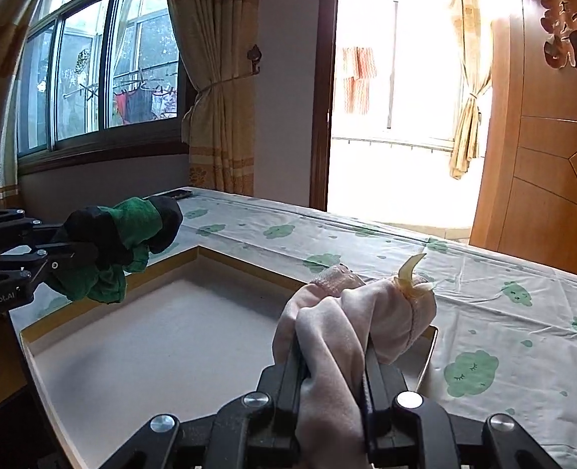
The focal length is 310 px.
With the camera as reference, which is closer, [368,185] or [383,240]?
[383,240]

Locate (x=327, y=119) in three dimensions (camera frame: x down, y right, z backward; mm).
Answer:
(-451, 140, -1140)

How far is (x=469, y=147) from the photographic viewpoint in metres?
2.265

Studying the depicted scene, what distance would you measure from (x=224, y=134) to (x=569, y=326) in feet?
3.785

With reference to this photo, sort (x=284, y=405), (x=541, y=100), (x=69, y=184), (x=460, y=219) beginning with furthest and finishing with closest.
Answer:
(x=460, y=219) > (x=69, y=184) > (x=541, y=100) > (x=284, y=405)

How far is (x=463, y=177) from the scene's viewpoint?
7.780 feet

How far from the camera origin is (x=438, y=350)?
0.225 m

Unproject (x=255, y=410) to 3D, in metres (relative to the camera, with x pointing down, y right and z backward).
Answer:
(0.046, -0.010, -0.073)

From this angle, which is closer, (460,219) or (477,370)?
(477,370)

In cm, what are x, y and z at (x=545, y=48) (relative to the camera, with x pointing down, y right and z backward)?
(-66.6, 81.8, -62.0)

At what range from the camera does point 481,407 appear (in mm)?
161

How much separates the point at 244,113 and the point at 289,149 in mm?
231

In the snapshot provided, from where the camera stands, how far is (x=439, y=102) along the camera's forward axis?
2252 millimetres

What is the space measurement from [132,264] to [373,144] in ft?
8.280

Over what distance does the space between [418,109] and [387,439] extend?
2734 millimetres

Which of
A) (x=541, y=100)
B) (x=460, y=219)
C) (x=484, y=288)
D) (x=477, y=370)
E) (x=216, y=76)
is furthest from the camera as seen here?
(x=460, y=219)

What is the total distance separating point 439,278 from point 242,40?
1.115 metres

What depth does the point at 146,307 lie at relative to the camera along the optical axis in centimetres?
29.3

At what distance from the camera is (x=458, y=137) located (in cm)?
227.3

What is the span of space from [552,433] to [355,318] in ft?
0.629

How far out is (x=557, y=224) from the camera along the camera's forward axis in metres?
0.690

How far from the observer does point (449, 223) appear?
2.524 m

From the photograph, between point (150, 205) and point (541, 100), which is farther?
point (541, 100)
